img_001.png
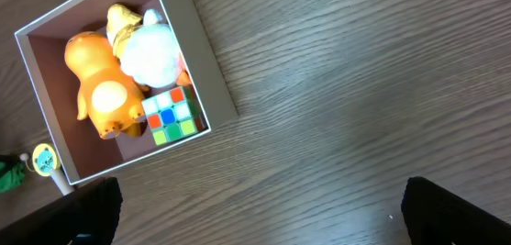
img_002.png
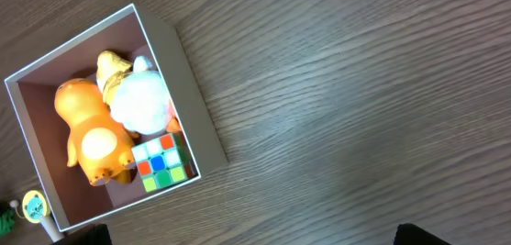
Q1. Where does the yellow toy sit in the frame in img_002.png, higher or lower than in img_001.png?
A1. lower

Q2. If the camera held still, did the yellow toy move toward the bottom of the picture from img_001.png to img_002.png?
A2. yes

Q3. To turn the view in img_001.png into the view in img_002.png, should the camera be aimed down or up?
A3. up

